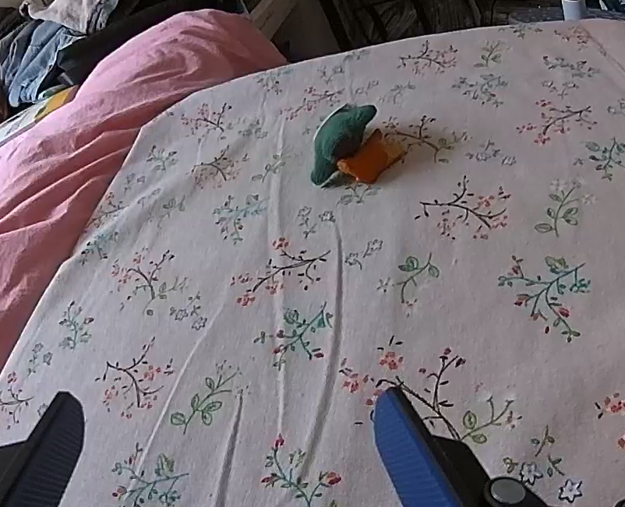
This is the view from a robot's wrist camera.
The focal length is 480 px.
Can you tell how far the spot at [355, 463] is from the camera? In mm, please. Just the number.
182
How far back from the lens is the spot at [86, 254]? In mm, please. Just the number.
359
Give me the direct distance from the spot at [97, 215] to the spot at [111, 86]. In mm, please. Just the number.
247
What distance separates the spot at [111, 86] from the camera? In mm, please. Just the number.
558
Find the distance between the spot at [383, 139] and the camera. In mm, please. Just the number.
317
